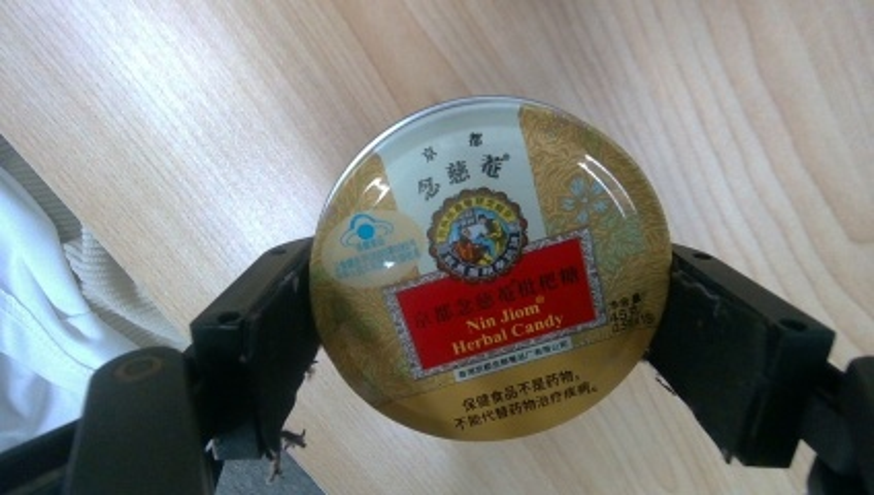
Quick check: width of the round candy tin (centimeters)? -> 6.6 centimetres
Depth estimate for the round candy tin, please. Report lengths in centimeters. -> 8.0 centimetres
